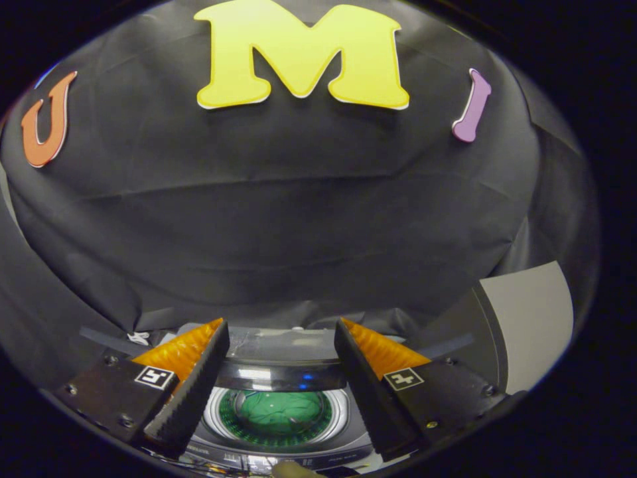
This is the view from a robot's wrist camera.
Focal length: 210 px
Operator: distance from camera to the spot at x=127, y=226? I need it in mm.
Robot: 355 mm
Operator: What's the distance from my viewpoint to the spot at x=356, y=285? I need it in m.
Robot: 0.736 m
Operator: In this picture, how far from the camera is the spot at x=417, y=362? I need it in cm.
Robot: 8.8 cm
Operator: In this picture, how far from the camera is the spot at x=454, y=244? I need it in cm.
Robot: 66.2 cm
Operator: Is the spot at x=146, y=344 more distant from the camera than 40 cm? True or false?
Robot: true
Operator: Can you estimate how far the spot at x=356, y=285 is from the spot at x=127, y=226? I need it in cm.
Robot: 73.8 cm
